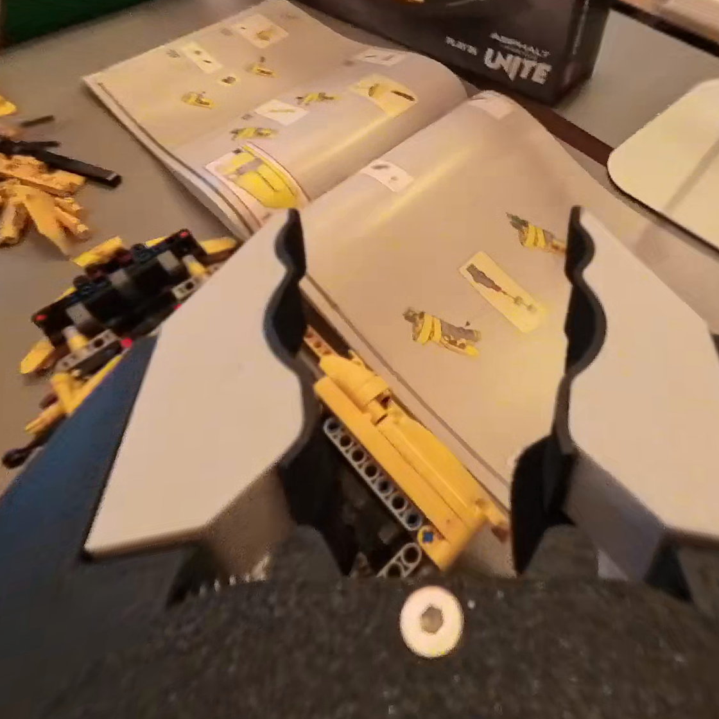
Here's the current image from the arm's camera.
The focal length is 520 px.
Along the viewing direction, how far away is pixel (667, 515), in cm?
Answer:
Around 6.2 centimeters.
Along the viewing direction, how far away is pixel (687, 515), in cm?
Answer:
About 6.1 centimeters.
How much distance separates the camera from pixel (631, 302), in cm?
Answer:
That's 9.0 centimeters.
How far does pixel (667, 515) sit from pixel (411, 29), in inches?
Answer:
Straight line: 17.3 inches.
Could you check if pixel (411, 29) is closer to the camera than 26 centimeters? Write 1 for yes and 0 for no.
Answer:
0
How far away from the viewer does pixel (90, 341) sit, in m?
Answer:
About 0.289 meters from the camera.
